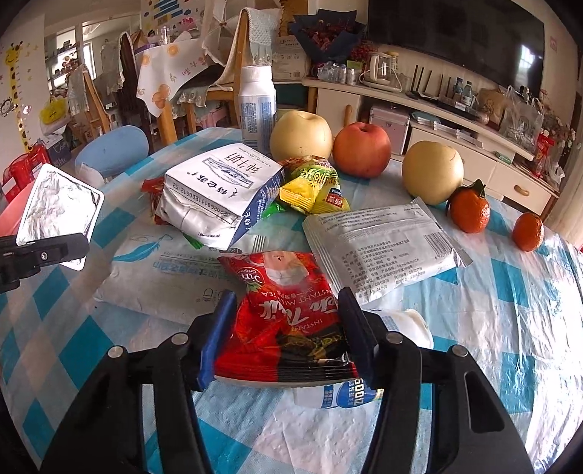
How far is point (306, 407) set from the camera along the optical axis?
0.107m

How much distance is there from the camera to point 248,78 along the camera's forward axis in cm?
23.3

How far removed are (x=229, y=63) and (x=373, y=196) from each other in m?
1.196

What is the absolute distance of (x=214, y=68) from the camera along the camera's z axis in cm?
107.1

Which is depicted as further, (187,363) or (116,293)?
(116,293)

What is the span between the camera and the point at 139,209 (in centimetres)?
23.2

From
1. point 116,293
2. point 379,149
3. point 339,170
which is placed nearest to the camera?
point 116,293

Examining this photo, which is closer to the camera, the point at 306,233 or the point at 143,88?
the point at 306,233

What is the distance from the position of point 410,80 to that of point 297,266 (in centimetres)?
151.6

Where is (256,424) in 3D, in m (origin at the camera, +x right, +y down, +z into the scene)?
(-0.019, 0.106, 0.098)

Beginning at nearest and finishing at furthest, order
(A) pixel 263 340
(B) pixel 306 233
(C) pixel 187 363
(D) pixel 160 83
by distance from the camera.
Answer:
(C) pixel 187 363, (A) pixel 263 340, (B) pixel 306 233, (D) pixel 160 83

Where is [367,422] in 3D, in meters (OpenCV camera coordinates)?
(0.045, 0.109, 0.097)

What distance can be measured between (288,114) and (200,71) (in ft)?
3.909

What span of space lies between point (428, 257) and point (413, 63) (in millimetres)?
1477

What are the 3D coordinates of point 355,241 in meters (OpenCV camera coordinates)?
(0.050, 0.003, 0.176)

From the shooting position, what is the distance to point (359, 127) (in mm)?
257

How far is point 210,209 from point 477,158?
138.3cm

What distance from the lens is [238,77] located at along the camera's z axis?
1.009 m

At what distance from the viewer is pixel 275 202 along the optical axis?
0.679 ft

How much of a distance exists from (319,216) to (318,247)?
3.5 centimetres

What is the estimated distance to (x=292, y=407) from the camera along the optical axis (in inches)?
4.22

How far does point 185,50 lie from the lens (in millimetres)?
867

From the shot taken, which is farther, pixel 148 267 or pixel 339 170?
pixel 339 170
